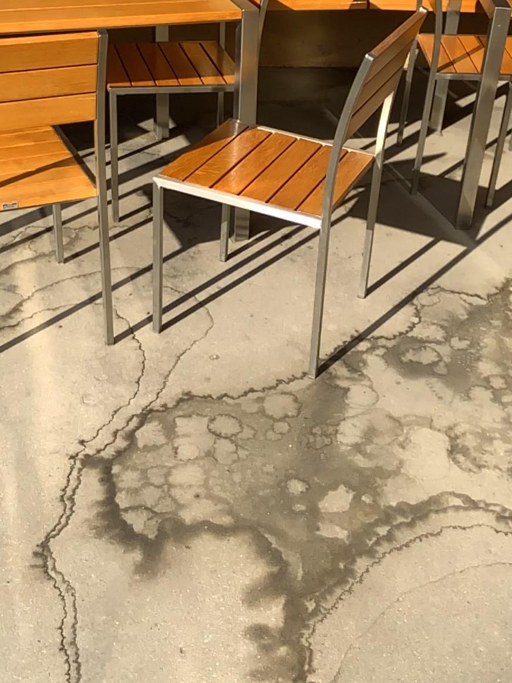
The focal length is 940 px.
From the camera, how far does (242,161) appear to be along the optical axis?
7.90 feet

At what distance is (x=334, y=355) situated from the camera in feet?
8.22

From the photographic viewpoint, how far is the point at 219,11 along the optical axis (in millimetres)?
2522

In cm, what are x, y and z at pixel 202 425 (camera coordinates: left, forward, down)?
(13, 226, 20)

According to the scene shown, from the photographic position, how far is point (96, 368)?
94.9 inches

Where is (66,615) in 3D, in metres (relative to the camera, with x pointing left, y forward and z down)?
(0.35, 1.80, 0.50)

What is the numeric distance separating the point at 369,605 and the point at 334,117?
2665mm

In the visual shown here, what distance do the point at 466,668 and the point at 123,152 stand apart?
2199 mm

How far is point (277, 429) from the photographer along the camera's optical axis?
7.42 feet

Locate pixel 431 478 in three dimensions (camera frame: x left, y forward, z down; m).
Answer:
(-0.39, 2.15, 0.31)

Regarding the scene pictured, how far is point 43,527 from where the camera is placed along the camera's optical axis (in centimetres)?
197

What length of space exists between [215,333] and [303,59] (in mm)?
2083

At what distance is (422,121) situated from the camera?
148 inches

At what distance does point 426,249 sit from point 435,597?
1.38 metres

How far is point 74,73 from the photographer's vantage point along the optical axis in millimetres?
1993

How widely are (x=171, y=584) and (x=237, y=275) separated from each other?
113 centimetres

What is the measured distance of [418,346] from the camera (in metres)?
2.56
